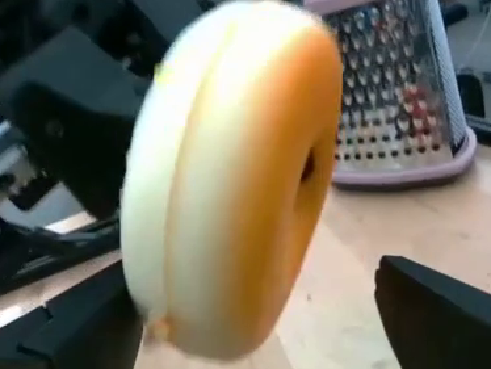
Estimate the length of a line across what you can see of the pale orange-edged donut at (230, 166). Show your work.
Physical size ≈ 7.4 cm
Edge pixels: (172, 344), (281, 1)
Apparent size = √((281 - 172)² + (344 - 1)²) = 360 px
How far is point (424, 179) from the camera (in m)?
0.43
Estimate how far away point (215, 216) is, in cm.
7.6
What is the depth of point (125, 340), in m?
0.09
